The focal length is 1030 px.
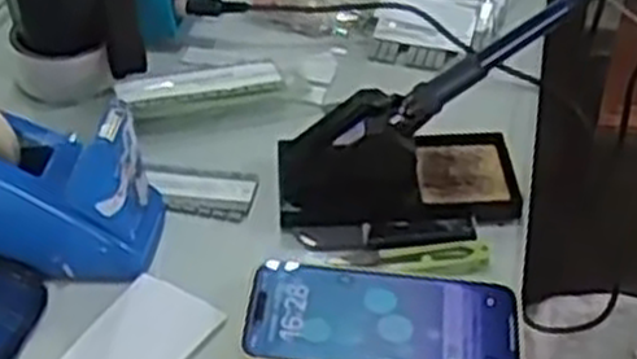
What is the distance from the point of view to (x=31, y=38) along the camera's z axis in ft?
2.560

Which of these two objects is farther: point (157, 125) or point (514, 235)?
point (157, 125)

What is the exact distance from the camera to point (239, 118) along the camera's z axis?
77.2 centimetres

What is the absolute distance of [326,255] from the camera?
0.686 meters

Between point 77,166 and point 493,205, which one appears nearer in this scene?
point 77,166

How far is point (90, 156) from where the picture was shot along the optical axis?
62.6 cm

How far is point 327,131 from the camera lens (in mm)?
704

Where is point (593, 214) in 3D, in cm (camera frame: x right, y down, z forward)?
(40.8, 5.2, 155.3)

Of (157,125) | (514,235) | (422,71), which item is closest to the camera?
(514,235)

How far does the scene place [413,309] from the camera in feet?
2.050

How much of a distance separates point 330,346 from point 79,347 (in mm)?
152

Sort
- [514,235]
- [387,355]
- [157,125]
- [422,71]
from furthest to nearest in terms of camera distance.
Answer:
[422,71] > [157,125] > [514,235] > [387,355]

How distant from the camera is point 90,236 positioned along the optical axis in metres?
0.644

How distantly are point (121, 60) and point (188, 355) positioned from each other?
10.88 inches

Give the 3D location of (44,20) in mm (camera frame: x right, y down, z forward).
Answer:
(-207, -121, 767)

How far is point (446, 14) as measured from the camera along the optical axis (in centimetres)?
87.4

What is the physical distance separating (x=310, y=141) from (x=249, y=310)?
13.6 cm

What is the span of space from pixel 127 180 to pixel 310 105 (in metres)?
0.203

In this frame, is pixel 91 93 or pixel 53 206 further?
pixel 91 93

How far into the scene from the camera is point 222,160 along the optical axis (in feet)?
2.457

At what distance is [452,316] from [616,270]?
109.8 cm

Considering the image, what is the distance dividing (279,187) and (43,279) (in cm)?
17.0

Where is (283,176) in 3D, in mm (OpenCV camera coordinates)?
(-24, -2, 709)
